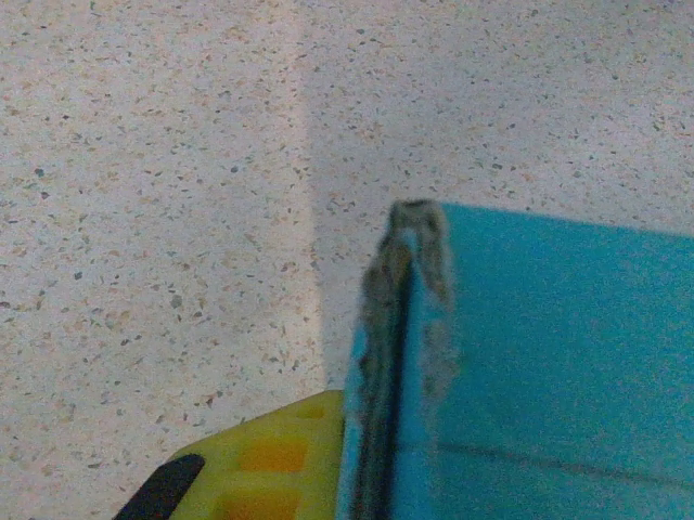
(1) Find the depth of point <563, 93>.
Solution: Measured from the camera, point <563, 93> is 22.4 centimeters away.
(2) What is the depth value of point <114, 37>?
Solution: The camera depth at point <114, 37> is 20.9 centimeters.
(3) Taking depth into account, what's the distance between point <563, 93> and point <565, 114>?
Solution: distance from point <563, 93> to point <565, 114> is roughly 1.5 centimeters
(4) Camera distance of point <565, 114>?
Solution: The camera depth at point <565, 114> is 21.8 centimeters.
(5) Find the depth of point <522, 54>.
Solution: The estimated depth of point <522, 54> from the camera is 23.4 centimeters.
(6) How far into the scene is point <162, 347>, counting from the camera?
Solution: The camera is separated from point <162, 347> by 15.2 centimeters.
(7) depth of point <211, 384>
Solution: Judging by eye, point <211, 384> is 14.9 centimeters from the camera.
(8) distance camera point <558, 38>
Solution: The camera depth at point <558, 38> is 24.3 centimeters.
